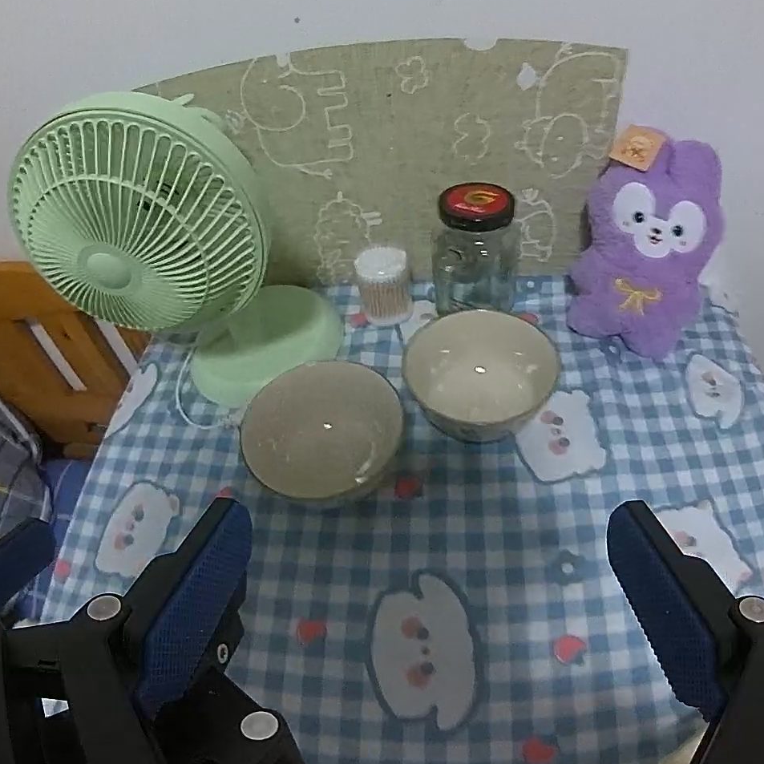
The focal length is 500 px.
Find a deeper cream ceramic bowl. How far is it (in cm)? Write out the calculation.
Position in the image: (479, 373)
Edge pixels: (423, 408), (542, 332)
Span in the image = √((542 − 423)² + (408 − 332)²) = 141 px
Actual span ≈ 12.3 cm
Distance from the camera = focal length × actual span ÷ span in the image = 500 × 12.3 ÷ 141 = 43.6 cm
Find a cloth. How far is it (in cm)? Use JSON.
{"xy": [536, 705], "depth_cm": 27.8}
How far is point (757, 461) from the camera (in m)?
0.389
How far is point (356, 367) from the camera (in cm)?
40.3
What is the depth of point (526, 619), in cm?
32.3
